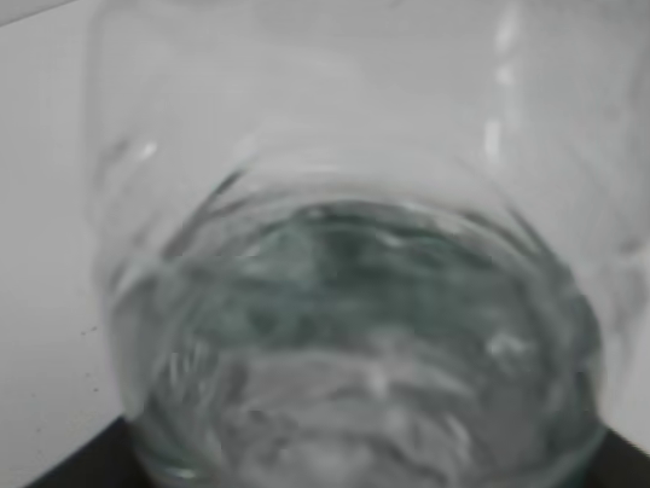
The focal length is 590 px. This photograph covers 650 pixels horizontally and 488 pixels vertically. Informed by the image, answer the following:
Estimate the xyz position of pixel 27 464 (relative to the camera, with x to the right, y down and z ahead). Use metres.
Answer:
(-0.078, 0.058, 0.162)

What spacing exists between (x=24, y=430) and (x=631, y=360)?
0.611ft

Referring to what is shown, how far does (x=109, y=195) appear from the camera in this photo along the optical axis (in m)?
0.275

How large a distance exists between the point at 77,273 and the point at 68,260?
1.0 cm

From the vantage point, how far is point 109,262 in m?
0.234

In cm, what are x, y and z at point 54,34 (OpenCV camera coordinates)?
(-20.6, -16.0, 45.6)

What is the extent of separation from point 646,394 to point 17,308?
8.21 inches

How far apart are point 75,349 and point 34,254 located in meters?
0.059

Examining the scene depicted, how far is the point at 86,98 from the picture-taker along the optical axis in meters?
0.359

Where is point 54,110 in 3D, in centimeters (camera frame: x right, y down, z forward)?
(-15.6, -7.7, 34.6)

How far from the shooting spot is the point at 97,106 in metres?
0.347

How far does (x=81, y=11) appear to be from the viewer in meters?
0.508

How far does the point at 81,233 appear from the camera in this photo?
249 millimetres

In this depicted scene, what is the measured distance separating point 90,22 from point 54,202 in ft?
0.902

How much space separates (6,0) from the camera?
475mm

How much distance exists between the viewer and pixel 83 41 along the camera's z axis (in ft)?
1.463

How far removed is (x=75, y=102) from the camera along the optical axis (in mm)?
356
